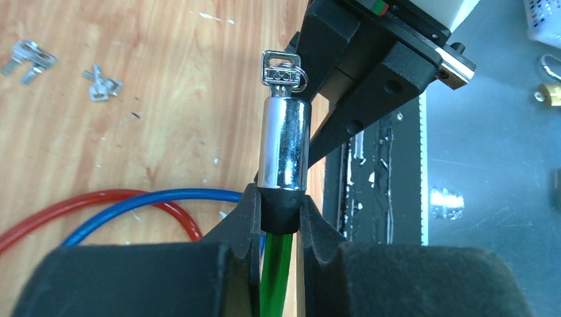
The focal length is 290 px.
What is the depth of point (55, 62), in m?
0.301
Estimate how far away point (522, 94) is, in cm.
51.9
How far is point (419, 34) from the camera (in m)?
0.112
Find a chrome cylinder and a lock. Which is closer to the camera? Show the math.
Chrome cylinder: pixel (287, 112), depth ≈ 12.5 cm
Lock: pixel (548, 94), depth ≈ 52.1 cm
Compare the depths: 12.5 < 52.1
Closer: chrome cylinder
